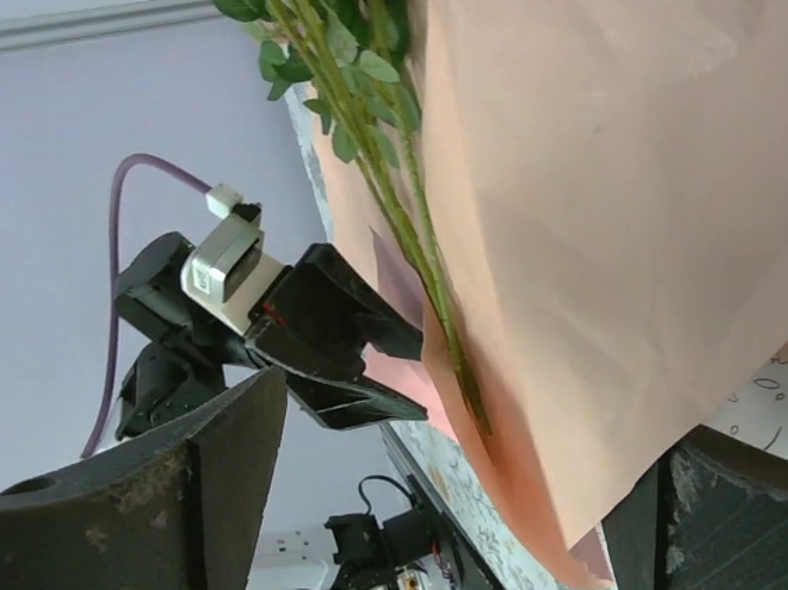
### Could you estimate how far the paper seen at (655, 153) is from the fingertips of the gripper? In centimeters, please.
Roughly 8.8 centimetres

